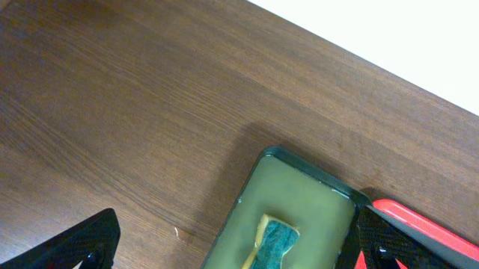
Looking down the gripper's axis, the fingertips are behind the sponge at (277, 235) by 17 cm.
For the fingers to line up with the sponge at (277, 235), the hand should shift 5 cm to the right.
